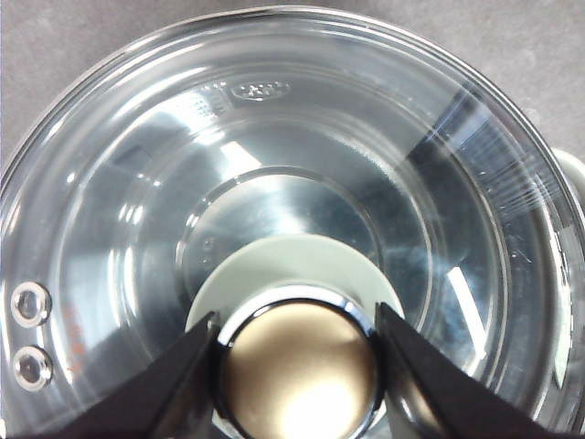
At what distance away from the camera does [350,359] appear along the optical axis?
0.303 ft

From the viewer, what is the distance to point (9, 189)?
163mm

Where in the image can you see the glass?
(275, 165)

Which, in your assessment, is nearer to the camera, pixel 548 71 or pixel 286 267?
pixel 286 267

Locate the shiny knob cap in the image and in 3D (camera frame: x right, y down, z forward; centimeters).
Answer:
(301, 367), at (-0.1, 3.3, 9.1)

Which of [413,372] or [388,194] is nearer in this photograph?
[413,372]

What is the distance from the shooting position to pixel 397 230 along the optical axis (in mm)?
260

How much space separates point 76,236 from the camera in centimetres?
19.2

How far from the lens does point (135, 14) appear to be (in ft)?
0.986

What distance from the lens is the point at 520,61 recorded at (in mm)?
307

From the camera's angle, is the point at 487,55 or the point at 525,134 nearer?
the point at 525,134

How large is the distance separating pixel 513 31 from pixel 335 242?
0.278m

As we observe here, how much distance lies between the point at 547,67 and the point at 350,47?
0.696 feet

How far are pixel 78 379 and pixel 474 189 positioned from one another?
200 mm

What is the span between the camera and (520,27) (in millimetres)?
306

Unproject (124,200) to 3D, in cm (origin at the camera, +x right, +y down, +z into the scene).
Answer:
(-9.3, -0.9, 21.6)

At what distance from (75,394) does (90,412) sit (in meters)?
0.139

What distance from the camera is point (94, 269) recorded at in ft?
0.683

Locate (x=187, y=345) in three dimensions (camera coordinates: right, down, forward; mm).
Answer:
(-24, 26, 87)
